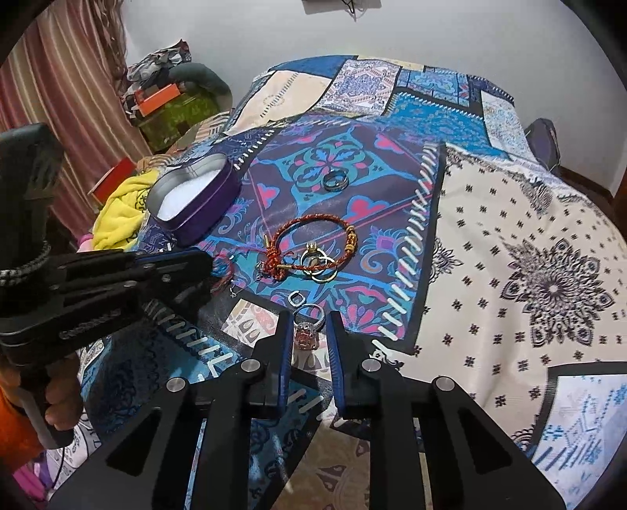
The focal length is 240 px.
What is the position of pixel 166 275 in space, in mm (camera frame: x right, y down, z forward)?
(-82, 10, 125)

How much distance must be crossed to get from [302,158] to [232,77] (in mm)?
1633

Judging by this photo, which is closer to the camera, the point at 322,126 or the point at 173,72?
the point at 322,126

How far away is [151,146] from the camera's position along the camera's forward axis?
1410 millimetres

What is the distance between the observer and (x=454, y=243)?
154 mm

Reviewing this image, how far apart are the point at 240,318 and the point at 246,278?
0.103 feet

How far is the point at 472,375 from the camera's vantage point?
0.339 ft

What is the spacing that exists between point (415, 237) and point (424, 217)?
23 mm

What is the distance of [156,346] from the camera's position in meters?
0.135

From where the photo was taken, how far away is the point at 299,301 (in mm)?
154

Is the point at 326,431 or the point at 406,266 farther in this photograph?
the point at 406,266

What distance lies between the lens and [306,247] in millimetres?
176

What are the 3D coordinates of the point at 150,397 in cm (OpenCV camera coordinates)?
(-10.1, 8.9, 11.5)

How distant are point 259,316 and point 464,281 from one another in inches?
5.34

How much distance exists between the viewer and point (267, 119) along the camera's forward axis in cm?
48.3

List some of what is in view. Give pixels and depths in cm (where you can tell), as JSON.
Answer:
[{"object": "dark band ring", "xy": [335, 181]}, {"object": "pink stone", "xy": [308, 332], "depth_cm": 13.8}, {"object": "cloth", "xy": [529, 275]}, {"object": "small silver link", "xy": [297, 299], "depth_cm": 15.6}, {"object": "red-gold cord bracelet", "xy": [310, 247]}]

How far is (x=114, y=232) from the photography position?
39.2cm

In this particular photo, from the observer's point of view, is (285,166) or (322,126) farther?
(322,126)
